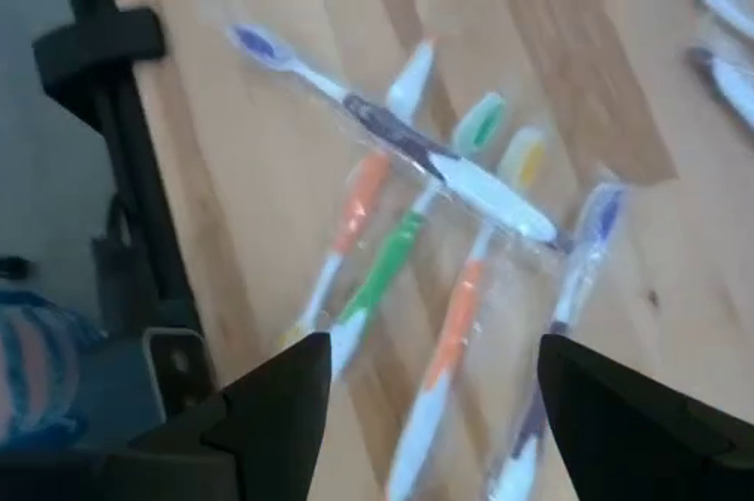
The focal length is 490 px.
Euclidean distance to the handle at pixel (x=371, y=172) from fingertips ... 132mm.
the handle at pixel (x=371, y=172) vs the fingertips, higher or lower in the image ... Higher.
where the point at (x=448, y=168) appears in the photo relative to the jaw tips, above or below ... Above.
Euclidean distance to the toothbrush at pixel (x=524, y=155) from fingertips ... 147mm.
